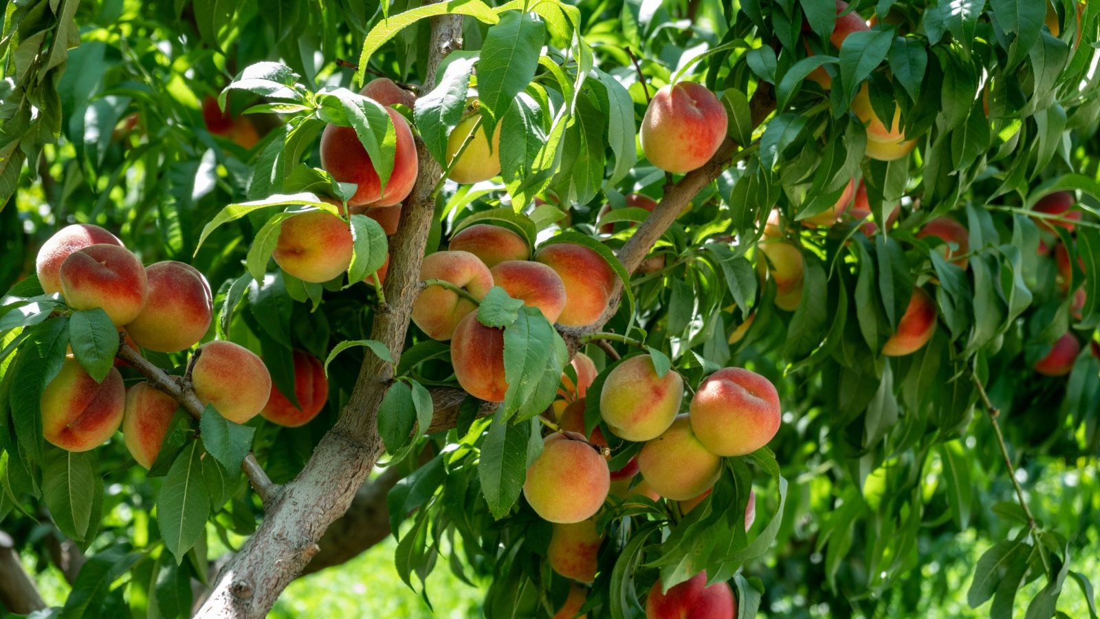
Tell me if the peach at 362,168 would slide into a 0.03m opening without touching the sides.
No
i need the depth for the green leaf at 183,503
(Unit: m)
About 1.24m
Determine whether the green leaf at 183,503 is narrower than 0.06m.
Yes
